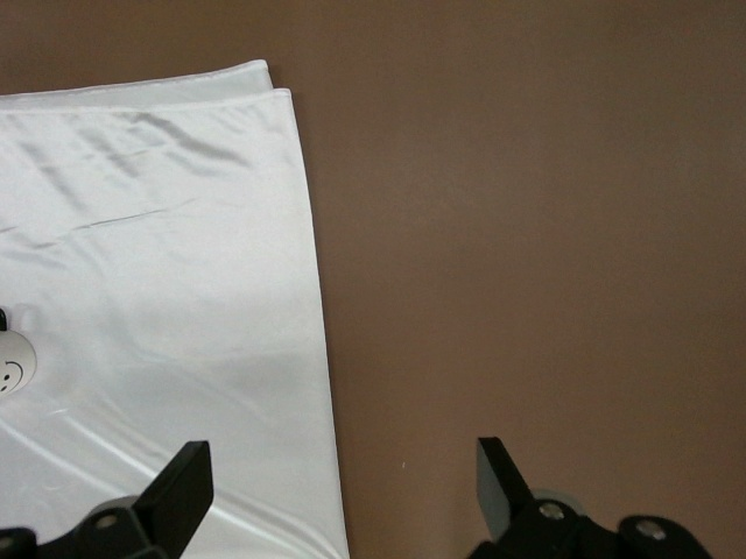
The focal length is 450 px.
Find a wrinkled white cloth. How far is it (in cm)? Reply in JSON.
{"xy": [159, 278], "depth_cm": 60.1}
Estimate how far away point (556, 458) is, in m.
0.65
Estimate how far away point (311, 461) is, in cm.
63.6
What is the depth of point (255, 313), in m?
0.61
